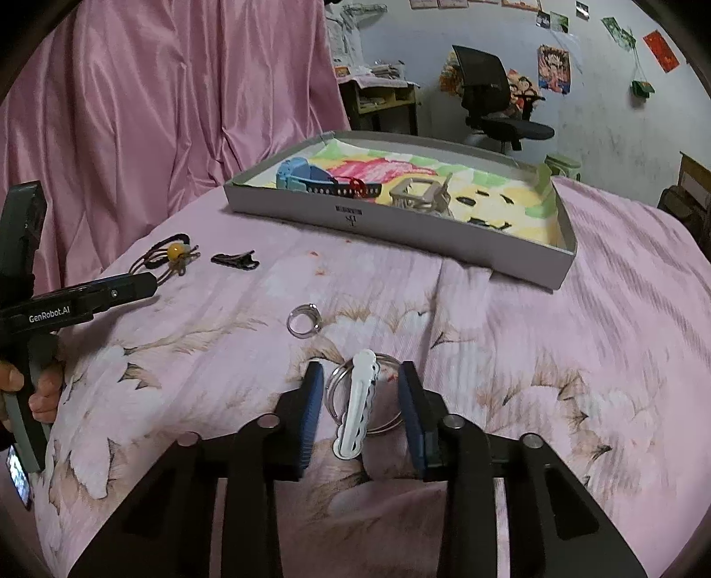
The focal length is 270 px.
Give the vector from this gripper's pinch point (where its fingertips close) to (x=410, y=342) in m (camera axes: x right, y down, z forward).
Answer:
(0.028, -0.013, 0.017)

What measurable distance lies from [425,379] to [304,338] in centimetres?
7.1

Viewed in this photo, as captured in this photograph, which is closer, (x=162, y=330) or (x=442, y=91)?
(x=162, y=330)

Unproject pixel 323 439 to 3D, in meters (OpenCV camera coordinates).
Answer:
(-0.015, 0.062, 0.110)

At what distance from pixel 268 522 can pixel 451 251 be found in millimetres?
198

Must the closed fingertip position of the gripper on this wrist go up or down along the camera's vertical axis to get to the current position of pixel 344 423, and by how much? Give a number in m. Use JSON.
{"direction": "down", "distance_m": 0.020}

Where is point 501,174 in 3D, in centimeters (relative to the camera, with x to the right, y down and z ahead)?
(21.1, -18.4, 32.9)

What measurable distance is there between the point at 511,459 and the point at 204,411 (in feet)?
0.431

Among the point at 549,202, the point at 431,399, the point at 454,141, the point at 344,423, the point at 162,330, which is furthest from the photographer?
the point at 454,141

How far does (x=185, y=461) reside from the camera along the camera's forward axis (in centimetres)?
5.5

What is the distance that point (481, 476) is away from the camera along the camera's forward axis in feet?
0.172

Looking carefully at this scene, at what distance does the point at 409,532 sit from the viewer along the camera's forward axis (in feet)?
0.236

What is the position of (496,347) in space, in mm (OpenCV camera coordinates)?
(72, 24, 127)

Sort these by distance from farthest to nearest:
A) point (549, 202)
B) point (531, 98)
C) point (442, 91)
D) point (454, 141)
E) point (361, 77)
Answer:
point (454, 141), point (442, 91), point (531, 98), point (361, 77), point (549, 202)

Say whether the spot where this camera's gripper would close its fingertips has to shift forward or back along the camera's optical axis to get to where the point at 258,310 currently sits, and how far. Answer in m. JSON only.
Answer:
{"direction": "forward", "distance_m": 0.033}

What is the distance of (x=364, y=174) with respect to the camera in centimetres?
32.3

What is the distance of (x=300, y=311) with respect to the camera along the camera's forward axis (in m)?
0.167

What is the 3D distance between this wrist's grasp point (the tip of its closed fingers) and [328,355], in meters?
0.025

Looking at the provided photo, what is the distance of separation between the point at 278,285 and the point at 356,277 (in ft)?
0.175

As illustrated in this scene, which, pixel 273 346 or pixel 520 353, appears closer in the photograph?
pixel 520 353

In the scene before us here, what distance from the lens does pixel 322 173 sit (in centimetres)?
27.5

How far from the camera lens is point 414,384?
0.325 feet

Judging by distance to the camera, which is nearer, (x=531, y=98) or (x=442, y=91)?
(x=531, y=98)

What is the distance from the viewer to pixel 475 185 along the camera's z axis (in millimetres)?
301

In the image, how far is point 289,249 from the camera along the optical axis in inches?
8.56

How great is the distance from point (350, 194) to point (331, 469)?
0.771 ft

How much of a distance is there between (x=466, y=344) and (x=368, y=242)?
12.2cm
